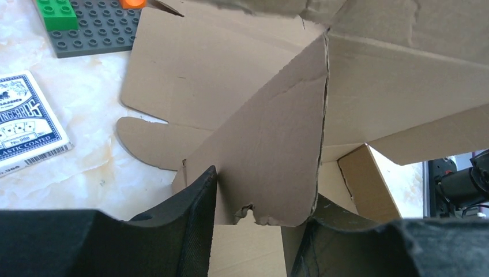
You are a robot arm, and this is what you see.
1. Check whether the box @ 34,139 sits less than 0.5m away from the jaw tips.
Yes
